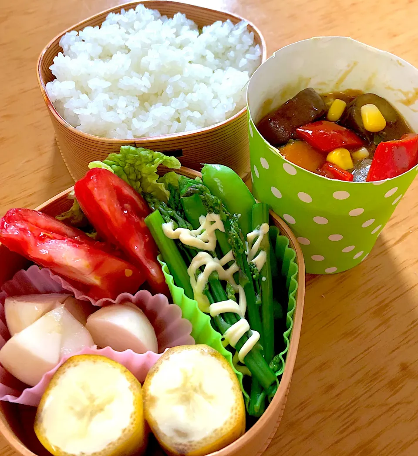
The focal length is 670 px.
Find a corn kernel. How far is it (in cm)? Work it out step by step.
Position in the image: (372, 118)
Opposite edges: (364, 104), (379, 131)
Apparent size = sqrt((379 - 364)^2 + (131 - 104)^2) = 31 px
True size ≈ 1.2 cm
Depth = focal length * true size / apparent size = 670 * 1.2 / 31 = 25.9 cm
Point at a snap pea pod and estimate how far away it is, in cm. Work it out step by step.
Position in the image: (230, 192)
Opposite edges: (210, 164), (252, 225)
Apparent size = sqrt((252 - 210)^2 + (225 - 164)^2) = 74 px
True size ≈ 2.9 cm
Depth = focal length * true size / apparent size = 670 * 2.9 / 74 = 26.3 cm
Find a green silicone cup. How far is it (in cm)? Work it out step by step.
Position in the image: (204, 320)
Opposite edges: (192, 330), (297, 270)
Apparent size = sqrt((297 - 192)^2 + (330 - 270)^2) = 121 px
True size ≈ 4.5 cm
Depth = focal length * true size / apparent size = 670 * 4.5 / 121 = 24.9 cm
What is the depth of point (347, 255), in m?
0.270
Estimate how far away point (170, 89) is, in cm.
31.1
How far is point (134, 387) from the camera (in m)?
0.219
